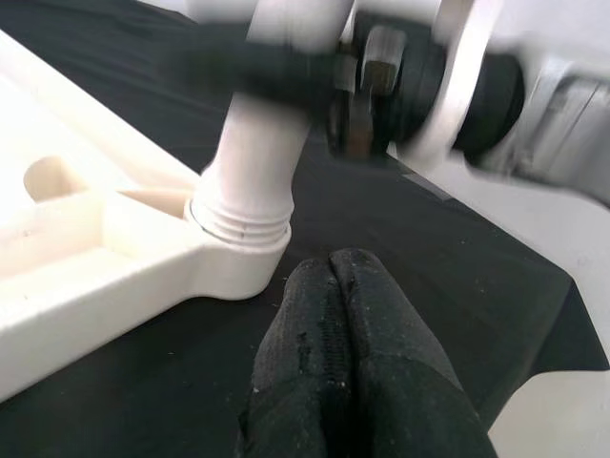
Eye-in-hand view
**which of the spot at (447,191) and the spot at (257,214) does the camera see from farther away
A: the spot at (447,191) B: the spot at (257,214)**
A

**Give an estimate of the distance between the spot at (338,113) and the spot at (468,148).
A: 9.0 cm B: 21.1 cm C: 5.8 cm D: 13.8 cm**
C

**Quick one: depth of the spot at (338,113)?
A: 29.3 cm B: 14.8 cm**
B

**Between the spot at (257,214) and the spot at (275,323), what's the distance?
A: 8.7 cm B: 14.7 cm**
B

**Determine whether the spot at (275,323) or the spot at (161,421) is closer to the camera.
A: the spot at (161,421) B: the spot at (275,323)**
B

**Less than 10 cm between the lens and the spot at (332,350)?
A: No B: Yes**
B

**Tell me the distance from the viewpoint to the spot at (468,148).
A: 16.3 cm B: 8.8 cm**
A

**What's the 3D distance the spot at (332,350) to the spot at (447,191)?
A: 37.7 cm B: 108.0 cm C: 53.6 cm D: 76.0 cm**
C

